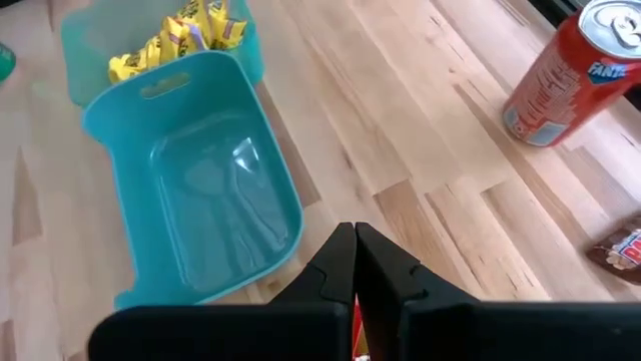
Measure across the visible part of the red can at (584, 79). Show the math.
Real size ≈ 6.8 cm
Edges: (553, 36), (605, 107)
Size in the image = √((605 − 553)² + (107 − 36)²) = 88 px
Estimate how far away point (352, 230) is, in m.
0.096
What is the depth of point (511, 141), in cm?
32.0
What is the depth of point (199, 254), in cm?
30.4
